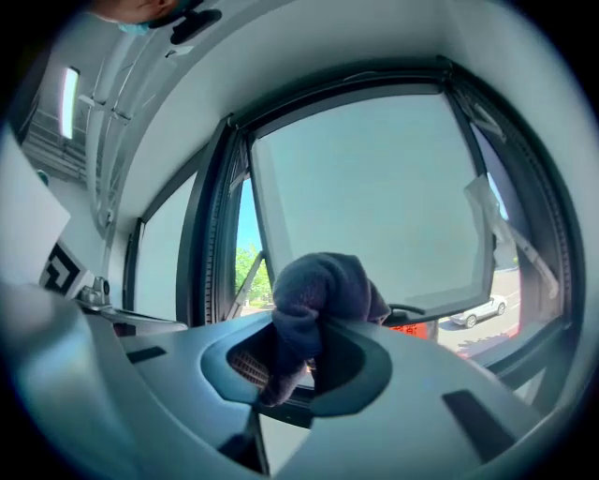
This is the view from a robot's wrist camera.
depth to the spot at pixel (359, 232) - 42.0 centimeters
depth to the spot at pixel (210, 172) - 34.6 centimeters
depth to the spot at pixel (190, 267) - 27.2 centimeters
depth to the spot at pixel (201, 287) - 27.3 centimeters
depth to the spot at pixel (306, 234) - 47.7 centimeters
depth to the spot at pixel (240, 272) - 41.8 centimeters
